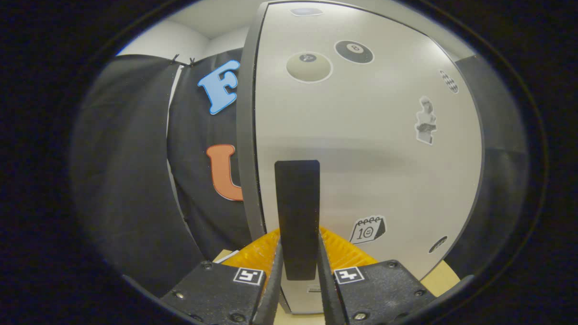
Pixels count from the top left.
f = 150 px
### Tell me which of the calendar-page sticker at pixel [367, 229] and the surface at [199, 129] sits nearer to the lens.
The calendar-page sticker at pixel [367, 229].

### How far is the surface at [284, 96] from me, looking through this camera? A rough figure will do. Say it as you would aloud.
Fifteen centimetres.

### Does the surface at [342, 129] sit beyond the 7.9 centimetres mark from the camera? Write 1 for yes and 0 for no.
1

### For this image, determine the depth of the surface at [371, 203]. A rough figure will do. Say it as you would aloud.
Fifteen centimetres.

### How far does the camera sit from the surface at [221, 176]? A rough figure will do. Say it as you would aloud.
Sixty-five centimetres.

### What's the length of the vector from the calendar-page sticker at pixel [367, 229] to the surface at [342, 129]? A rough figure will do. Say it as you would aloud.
Fourteen centimetres.

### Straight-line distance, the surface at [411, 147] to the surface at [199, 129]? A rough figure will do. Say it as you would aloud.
Eighty-three centimetres.

